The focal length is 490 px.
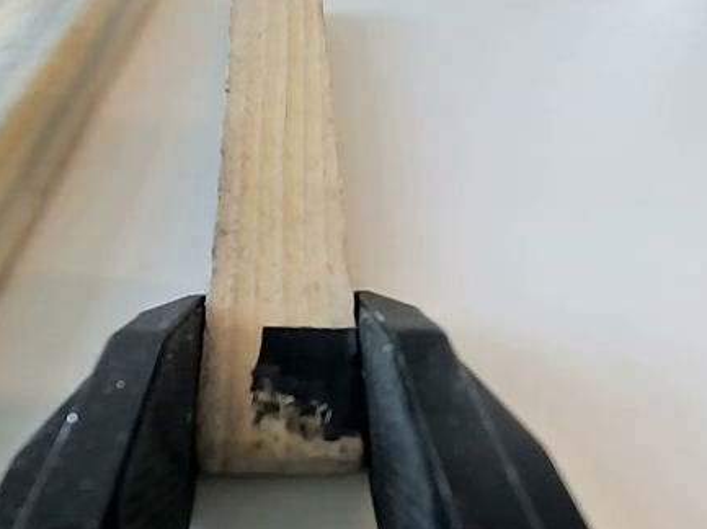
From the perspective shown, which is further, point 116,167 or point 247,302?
point 116,167

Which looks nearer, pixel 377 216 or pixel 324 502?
pixel 324 502

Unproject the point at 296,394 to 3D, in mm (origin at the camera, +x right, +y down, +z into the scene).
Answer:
(-10, 22, 81)

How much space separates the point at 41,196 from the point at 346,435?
0.305 feet

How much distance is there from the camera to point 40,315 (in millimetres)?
98

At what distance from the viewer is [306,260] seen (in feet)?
0.316

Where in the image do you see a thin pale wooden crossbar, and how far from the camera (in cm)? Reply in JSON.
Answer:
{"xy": [278, 151], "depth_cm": 11.2}

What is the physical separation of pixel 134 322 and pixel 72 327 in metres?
0.031

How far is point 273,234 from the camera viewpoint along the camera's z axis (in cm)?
10.0

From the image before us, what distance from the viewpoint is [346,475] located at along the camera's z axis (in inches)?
3.28

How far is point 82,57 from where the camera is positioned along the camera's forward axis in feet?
0.413

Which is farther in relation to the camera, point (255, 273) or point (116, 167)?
point (116, 167)

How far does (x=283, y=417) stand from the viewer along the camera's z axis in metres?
0.080

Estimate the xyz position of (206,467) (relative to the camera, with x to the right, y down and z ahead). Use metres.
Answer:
(-0.024, 0.033, 0.078)

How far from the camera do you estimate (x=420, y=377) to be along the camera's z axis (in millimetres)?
67

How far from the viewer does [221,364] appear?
0.083 m

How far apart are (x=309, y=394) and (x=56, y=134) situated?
0.305 feet
